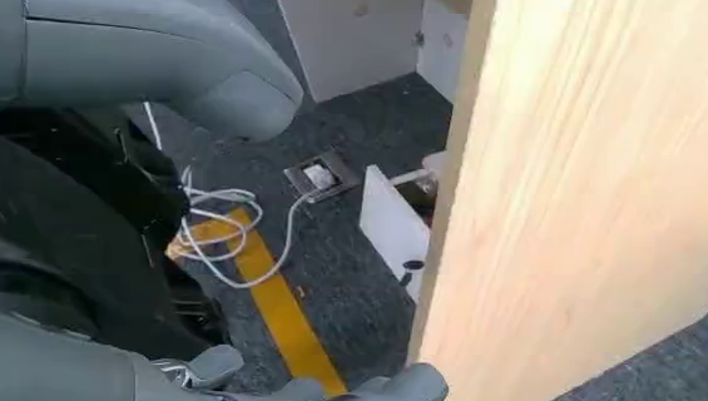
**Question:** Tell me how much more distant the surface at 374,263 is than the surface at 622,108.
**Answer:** Around 63.0 centimeters deeper.

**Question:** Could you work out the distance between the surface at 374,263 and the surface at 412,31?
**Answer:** Straight line: 65.3 centimeters.

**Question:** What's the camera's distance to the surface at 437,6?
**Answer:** 130.3 centimeters or so.

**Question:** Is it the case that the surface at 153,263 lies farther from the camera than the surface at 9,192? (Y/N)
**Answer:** Y

